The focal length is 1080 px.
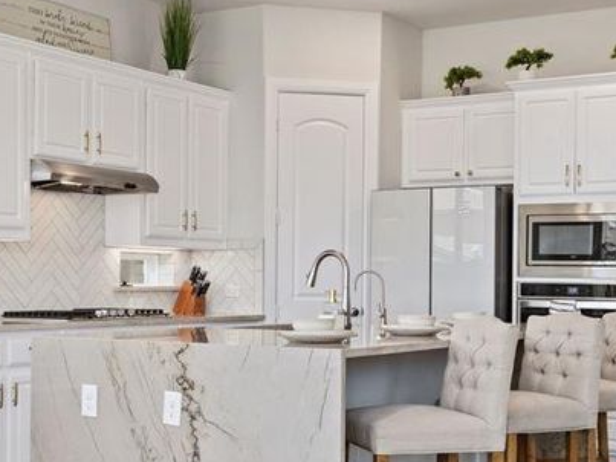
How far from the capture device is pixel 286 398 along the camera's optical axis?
3.53m

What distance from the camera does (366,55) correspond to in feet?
23.6

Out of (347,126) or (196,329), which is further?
(347,126)

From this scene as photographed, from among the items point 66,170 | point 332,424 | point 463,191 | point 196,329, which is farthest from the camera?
point 463,191

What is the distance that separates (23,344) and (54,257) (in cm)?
104

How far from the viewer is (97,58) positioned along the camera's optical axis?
6195 mm

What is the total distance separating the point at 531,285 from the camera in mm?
6589

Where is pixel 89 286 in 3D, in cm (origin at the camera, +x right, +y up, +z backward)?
(-131, -34, -653)

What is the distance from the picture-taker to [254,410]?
3585mm

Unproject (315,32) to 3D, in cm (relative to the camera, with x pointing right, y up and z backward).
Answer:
(5, 129, -714)

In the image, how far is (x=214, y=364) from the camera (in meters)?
3.66

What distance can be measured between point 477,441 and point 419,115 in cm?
400

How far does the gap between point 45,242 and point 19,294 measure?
35cm

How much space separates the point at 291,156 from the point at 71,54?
5.63ft

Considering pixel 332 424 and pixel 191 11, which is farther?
pixel 191 11

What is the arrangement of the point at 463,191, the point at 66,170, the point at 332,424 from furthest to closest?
1. the point at 463,191
2. the point at 66,170
3. the point at 332,424

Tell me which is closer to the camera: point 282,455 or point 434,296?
point 282,455

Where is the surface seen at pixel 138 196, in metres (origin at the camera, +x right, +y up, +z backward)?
(-1.01, 0.20, -6.51)

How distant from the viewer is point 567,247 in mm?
6473

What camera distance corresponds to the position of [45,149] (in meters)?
5.77

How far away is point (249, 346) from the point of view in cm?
364

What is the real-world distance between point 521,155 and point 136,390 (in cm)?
361

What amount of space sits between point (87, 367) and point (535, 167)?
3596 millimetres
